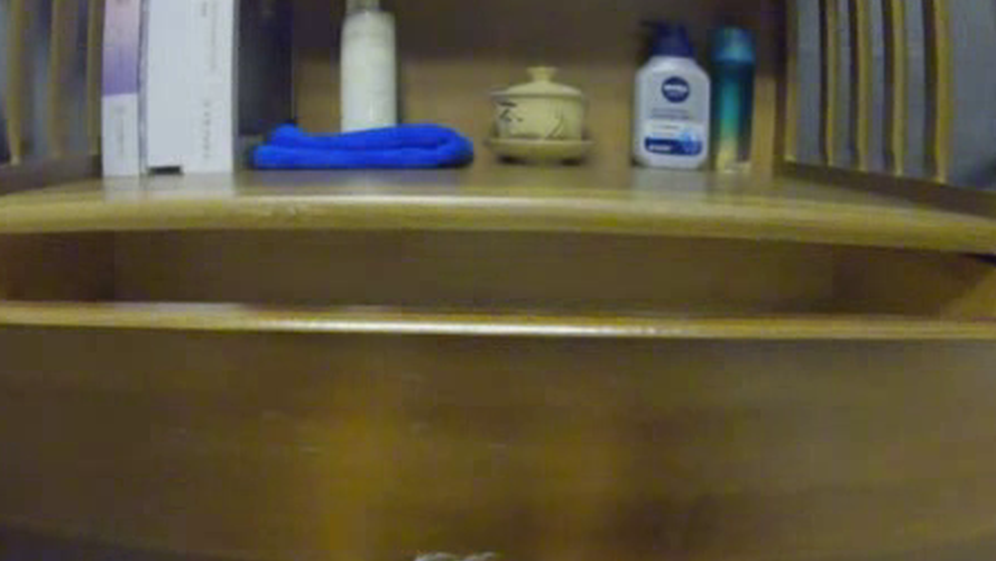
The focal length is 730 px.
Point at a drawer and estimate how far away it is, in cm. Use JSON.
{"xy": [84, 447], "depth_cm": 14.1}
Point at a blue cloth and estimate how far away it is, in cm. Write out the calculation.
Location: (393, 144)
Edge pixels: (259, 146), (472, 146)
Apparent size = 472 - 259 = 213 px
Actual size ≈ 14.3 cm
Depth = focal length * actual size / apparent size = 730 * 14.3 / 213 = 49.0 cm
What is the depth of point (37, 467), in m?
0.143
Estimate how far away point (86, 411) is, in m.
0.139
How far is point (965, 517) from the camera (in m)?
0.152
